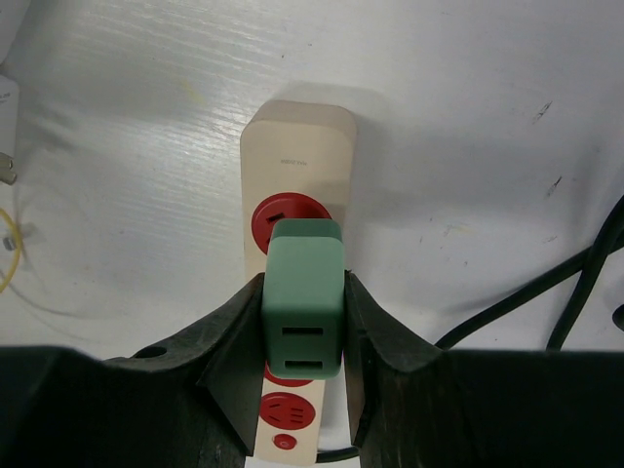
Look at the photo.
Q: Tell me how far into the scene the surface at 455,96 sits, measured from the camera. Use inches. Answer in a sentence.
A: The z-distance from the camera to the surface at 455,96 is 6.3 in.
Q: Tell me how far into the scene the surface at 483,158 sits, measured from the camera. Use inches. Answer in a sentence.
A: The z-distance from the camera to the surface at 483,158 is 6.8 in.
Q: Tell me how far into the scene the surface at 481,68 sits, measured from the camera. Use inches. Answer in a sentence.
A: The z-distance from the camera to the surface at 481,68 is 6.1 in.
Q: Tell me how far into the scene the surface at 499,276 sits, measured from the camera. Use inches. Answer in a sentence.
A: The z-distance from the camera to the surface at 499,276 is 8.1 in.
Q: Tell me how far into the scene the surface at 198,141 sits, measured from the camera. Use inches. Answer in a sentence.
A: The z-distance from the camera to the surface at 198,141 is 7.2 in.
